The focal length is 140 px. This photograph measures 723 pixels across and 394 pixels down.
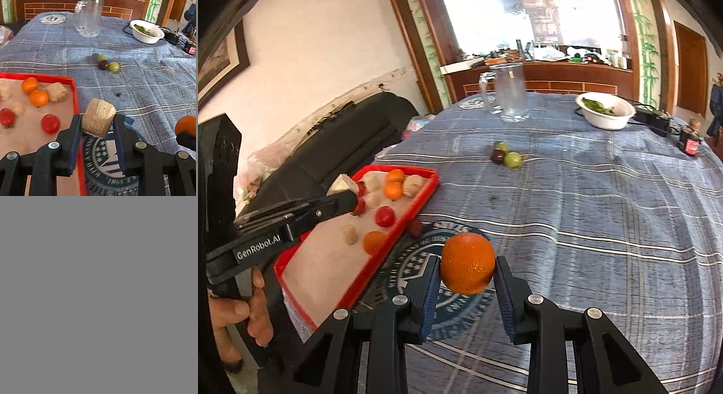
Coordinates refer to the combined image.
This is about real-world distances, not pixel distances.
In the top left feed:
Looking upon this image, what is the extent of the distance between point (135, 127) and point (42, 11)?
1210 mm

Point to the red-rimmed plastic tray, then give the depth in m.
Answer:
(66,107), 0.262 m

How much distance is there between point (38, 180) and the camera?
5.5 centimetres

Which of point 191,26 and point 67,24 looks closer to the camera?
point 67,24

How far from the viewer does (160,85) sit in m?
0.357

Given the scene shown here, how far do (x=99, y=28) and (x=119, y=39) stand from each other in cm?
8.9

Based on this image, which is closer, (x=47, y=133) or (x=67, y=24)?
(x=47, y=133)

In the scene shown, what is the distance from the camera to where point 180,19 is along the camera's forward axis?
395.3 centimetres

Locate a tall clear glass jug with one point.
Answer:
(90, 16)

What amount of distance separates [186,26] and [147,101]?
3.466m

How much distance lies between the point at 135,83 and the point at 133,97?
5.0 centimetres

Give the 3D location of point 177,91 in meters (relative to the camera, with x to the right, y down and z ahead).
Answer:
(0.218, -0.014, 0.349)

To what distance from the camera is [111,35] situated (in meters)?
0.522

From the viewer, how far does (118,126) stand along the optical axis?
0.102 m

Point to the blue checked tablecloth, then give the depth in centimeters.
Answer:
[161, 82], 36.0 centimeters

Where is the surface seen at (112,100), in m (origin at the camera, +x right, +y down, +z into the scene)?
(0.032, 0.006, 0.299)

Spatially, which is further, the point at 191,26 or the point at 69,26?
the point at 191,26

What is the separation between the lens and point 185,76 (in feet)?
1.308

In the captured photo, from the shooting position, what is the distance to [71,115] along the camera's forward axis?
0.254 metres

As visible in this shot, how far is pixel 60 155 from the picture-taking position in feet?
0.257
